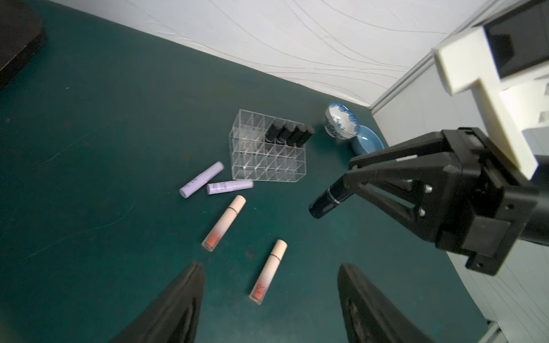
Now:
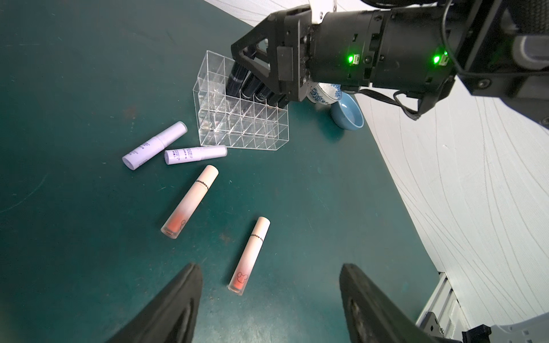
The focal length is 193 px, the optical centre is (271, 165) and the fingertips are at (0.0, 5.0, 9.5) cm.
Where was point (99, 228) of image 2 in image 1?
[162, 239]
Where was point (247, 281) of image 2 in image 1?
[265, 293]
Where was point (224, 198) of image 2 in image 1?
[249, 222]
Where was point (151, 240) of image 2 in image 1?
[195, 251]
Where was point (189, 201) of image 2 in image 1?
[222, 223]
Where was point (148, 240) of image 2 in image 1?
[193, 251]
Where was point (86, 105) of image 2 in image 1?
[159, 153]
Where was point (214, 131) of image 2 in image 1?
[243, 168]
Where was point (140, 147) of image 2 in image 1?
[191, 181]
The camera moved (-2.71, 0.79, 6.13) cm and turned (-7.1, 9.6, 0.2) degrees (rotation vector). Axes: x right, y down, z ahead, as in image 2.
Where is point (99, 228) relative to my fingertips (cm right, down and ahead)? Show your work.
Same point in image 1: (162, 239)
Lens distortion: small
With the camera's turn undone = (162, 239) rotated by (7.1, -9.6, -0.2) degrees = (121, 220)
Parallax in x = 121 − 99 = 22 px
Pixels from centre = 121 − 271 = -150 px
Depth = (focal length × move right − pixels from centre × move ahead) / parallax = (193 × (-2.71) − (-150) × 6.13) / 22 = (-523.03 − (-919.5)) / 22 = 396.47 / 22 = 18.0 cm
Right of the camera ≈ -16.1 cm
Down from the camera ≈ 5.5 cm
From the fingertips = (right, down, depth) − fingertips = (-16.1, 5.5, 18.0) − (0.0, 5.0, 9.5) = (-16.1, 0.5, 8.5) cm
Between the fingers? no
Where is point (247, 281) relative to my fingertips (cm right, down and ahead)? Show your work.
Same point in image 1: (265, 293)
Lens distortion: small, but non-square pixels can throw off triangulation
Depth ≈ 24.2 cm
Right of the camera ≈ -2.9 cm
Down from the camera ≈ 13.6 cm
From the fingertips = (right, down, depth) − fingertips = (-2.9, 13.6, 24.2) − (0.0, 5.0, 9.5) = (-2.9, 8.6, 14.7) cm
Between the fingers? no
